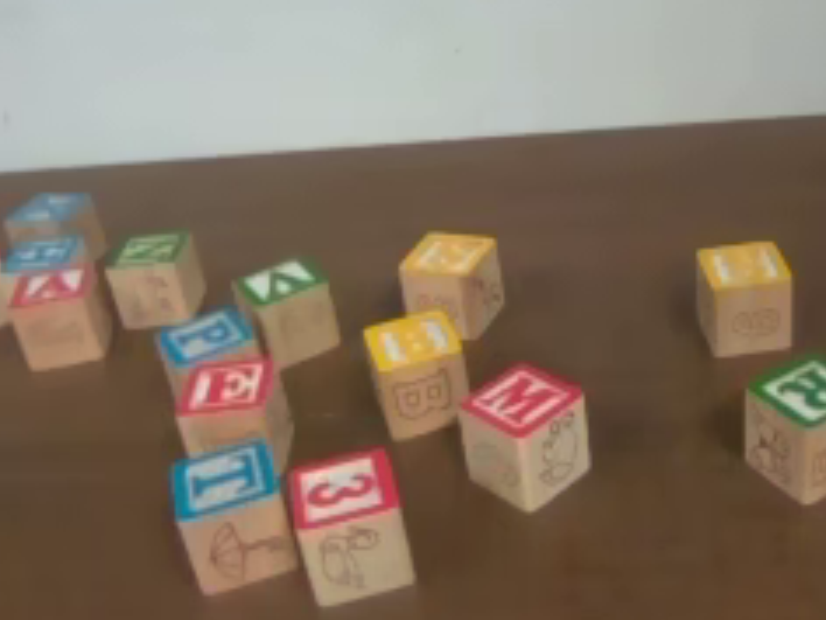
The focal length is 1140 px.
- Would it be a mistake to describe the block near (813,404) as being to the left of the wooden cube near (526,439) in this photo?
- yes
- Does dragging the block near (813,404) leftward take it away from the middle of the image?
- no
